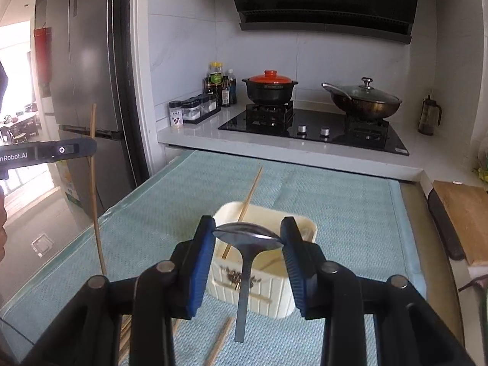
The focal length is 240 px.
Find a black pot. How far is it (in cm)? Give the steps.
Location: (266, 94)
Opposite edges: (247, 91), (292, 93)
Apparent span = √((292 − 247)² + (93 − 91)²) = 45 px
True span ≈ 20.1 cm
Depth = focal length × true span / apparent span = 240 × 20.1 / 45 = 107.2 cm
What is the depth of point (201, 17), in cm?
109.4
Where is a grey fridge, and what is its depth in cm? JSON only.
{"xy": [89, 63], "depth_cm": 89.1}
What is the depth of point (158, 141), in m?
0.975
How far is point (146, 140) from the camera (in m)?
0.921
